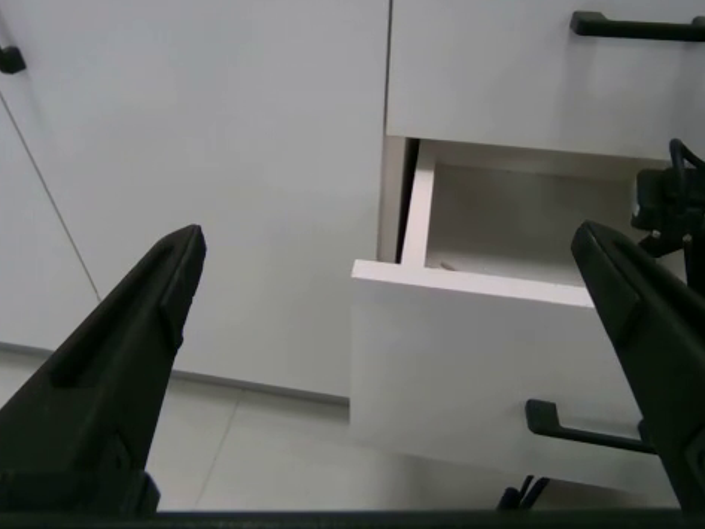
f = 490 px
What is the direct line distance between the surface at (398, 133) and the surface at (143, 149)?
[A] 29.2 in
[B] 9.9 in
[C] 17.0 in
[B] 9.9 in
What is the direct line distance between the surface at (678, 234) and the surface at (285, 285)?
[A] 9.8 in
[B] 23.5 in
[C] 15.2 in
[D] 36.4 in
[C] 15.2 in
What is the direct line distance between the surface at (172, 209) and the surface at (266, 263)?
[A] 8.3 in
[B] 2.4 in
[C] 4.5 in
[C] 4.5 in
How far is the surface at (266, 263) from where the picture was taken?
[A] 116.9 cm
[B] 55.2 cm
[B] 55.2 cm
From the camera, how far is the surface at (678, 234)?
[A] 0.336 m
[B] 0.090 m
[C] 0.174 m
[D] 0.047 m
[A] 0.336 m
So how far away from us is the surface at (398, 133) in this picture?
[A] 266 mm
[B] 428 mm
[B] 428 mm
